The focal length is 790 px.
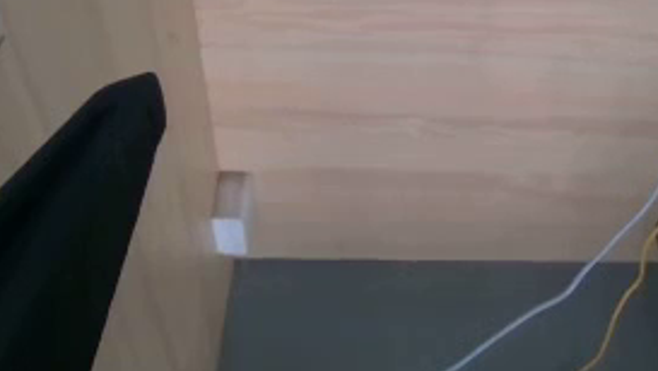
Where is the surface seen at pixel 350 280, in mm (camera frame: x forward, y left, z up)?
(1175, -34, -141)

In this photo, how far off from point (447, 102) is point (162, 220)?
0.373m

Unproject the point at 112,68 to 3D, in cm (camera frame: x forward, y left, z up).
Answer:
(60.1, 15.8, 8.5)

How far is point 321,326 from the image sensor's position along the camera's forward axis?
1.138 meters

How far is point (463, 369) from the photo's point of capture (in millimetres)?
1102

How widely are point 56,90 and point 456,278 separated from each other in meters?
0.786

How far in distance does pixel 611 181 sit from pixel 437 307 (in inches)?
12.03

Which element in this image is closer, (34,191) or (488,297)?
(34,191)

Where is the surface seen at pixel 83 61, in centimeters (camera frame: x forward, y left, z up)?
(54.5, 16.2, 8.2)

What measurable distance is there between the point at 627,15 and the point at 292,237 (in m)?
0.564

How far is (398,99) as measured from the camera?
0.955 meters

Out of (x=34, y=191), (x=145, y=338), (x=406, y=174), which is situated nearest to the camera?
(x=34, y=191)

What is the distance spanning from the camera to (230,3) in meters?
0.849

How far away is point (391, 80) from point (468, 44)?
102 millimetres

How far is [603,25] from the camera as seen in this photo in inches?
33.84

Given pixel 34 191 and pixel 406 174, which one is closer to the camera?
pixel 34 191

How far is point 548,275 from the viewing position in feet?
3.863

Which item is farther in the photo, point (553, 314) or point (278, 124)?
point (553, 314)

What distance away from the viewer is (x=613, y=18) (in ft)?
2.799

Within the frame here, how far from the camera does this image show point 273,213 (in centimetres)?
112.3

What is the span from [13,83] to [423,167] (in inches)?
26.32

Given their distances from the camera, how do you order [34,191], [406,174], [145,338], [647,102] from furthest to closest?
[406,174] → [647,102] → [145,338] → [34,191]

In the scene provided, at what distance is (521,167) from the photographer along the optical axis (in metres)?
1.044
